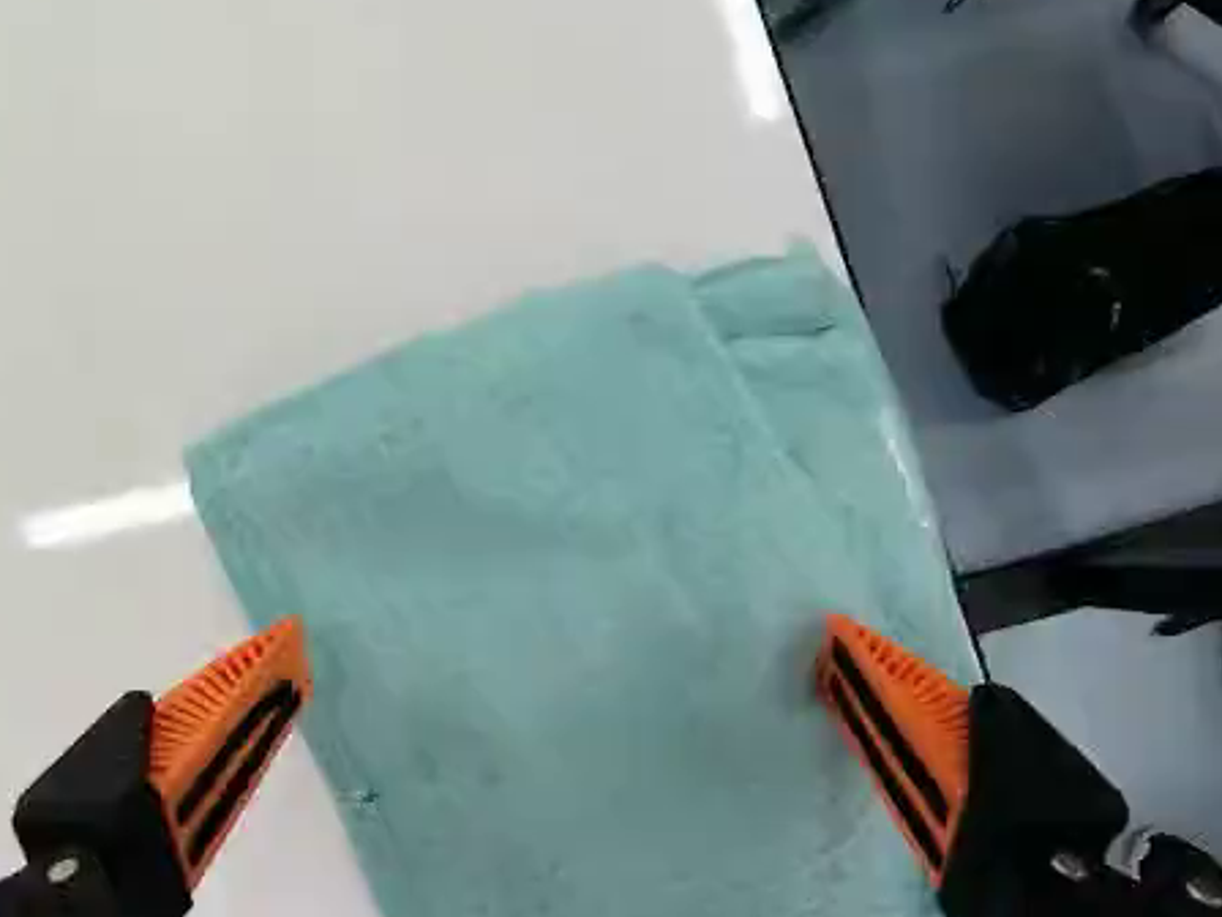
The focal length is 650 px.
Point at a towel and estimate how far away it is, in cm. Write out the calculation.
Location: (535, 462)
Edges: (354, 852), (951, 589)
Size in the image = sqrt((951 - 354)**2 + (852 - 589)**2) = 652 px
Physical size ~ 19.5 cm
Depth = focal length * physical size / size in the image = 650 * 19.5 / 652 = 19.4 cm
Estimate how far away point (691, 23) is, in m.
0.226
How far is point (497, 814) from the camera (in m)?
0.182
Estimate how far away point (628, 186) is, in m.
0.221
